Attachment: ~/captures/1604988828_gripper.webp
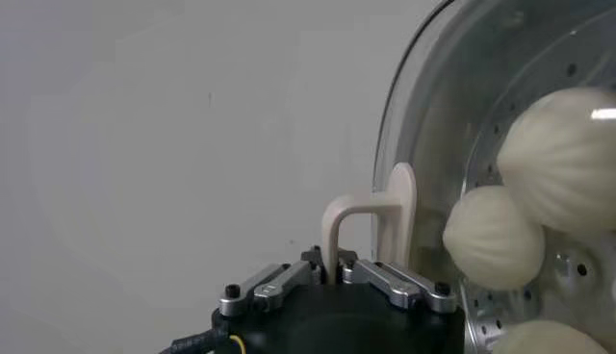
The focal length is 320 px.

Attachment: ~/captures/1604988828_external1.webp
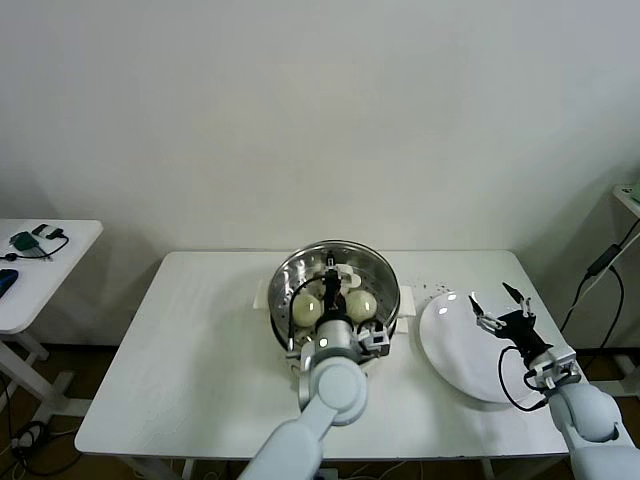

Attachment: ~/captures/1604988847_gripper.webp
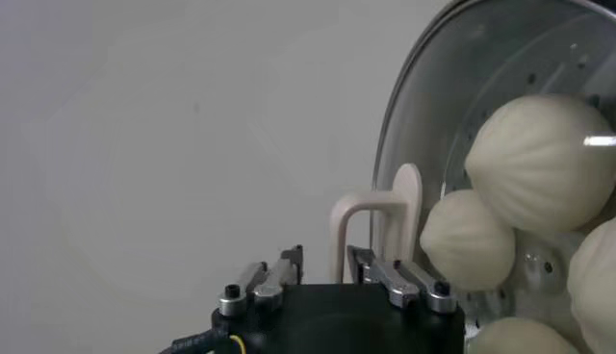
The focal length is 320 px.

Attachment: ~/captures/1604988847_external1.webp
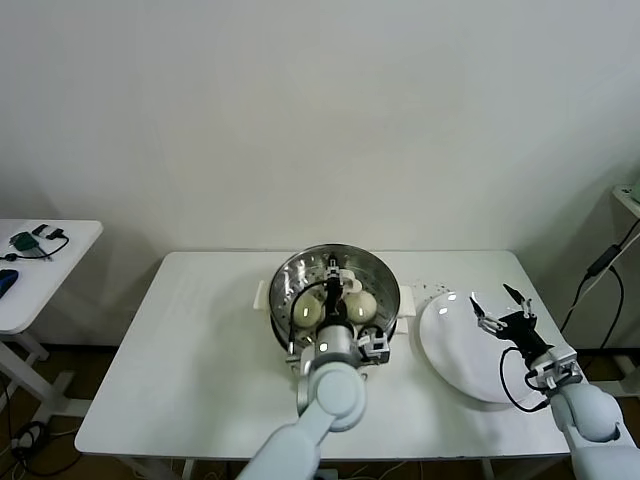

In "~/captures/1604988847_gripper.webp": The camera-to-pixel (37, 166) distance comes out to 47cm.
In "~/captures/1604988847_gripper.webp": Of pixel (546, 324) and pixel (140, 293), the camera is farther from pixel (140, 293).
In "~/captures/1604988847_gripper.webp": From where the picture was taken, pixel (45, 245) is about 48cm away.
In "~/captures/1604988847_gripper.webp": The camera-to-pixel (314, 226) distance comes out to 52cm.
